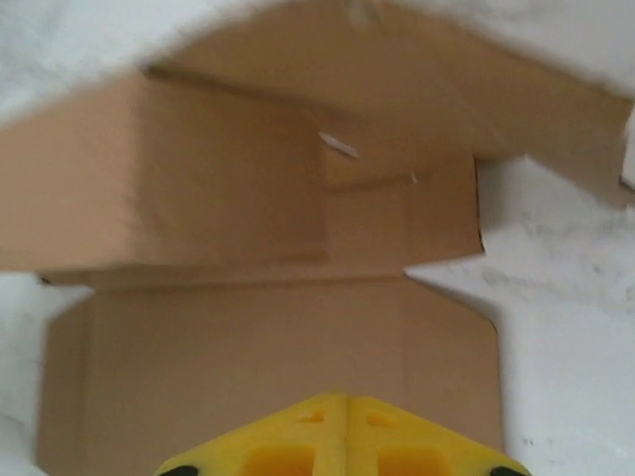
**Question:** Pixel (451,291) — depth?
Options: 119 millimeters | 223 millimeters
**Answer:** 223 millimeters

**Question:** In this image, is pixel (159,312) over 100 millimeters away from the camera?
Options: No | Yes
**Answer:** Yes

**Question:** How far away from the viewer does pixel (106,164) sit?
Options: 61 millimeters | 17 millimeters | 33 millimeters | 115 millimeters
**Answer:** 115 millimeters

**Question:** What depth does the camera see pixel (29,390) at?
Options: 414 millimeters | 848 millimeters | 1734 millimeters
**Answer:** 414 millimeters

